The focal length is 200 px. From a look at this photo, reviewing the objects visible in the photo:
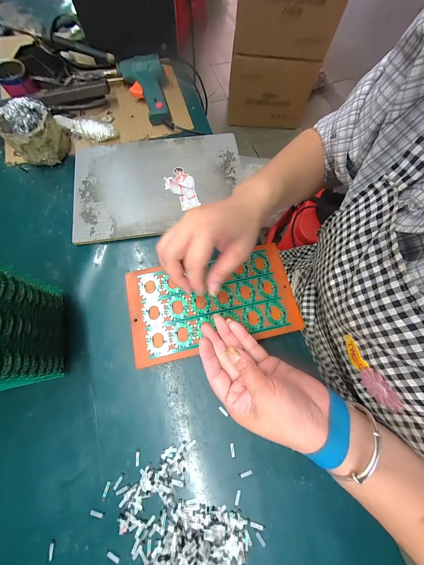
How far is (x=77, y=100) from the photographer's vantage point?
0.384 metres

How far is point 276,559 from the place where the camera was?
0.745ft

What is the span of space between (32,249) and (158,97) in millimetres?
361

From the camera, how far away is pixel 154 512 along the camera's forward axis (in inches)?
9.44

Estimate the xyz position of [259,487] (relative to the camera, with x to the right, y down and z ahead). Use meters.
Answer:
(0.058, 0.249, 0.247)

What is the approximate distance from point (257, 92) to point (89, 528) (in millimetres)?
1647

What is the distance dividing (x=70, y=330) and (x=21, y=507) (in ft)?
0.668

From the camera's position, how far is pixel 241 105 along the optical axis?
46.85 inches

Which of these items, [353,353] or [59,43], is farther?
[59,43]

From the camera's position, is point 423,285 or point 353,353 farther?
point 353,353

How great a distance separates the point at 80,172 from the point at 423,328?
0.493m

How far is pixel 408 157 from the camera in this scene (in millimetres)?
177

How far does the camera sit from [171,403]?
10.72 inches

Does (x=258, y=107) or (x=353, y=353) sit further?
(x=258, y=107)

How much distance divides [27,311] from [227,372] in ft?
0.788

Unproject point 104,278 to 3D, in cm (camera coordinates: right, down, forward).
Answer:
(-16.6, -0.6, 31.6)

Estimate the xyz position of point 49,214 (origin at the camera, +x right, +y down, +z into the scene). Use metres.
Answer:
(-0.277, -0.117, 0.347)

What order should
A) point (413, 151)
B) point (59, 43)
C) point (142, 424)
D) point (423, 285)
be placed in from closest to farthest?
point (423, 285), point (413, 151), point (142, 424), point (59, 43)

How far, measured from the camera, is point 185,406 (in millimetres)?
272

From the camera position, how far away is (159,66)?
395mm

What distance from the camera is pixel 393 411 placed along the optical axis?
18.8cm

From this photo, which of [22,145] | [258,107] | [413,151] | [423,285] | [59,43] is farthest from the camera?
[258,107]

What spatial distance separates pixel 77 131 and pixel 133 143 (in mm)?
97
